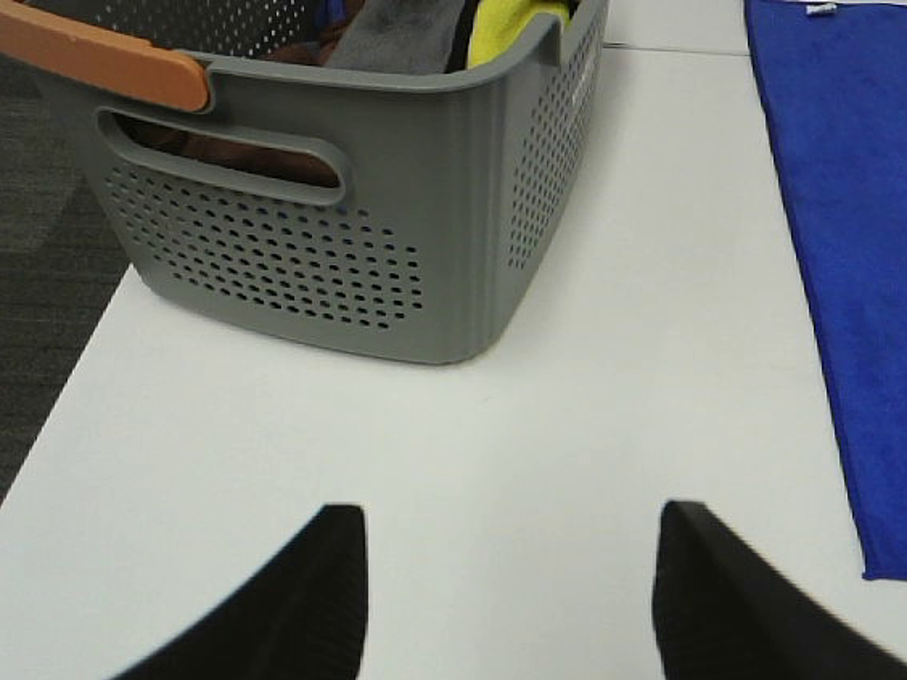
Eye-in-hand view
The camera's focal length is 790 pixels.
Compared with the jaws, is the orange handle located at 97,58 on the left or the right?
left
